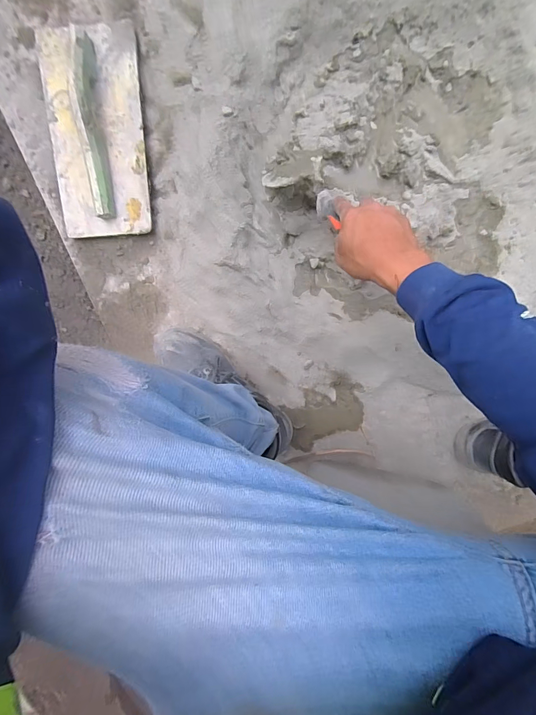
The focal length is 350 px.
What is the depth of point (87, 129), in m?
0.538
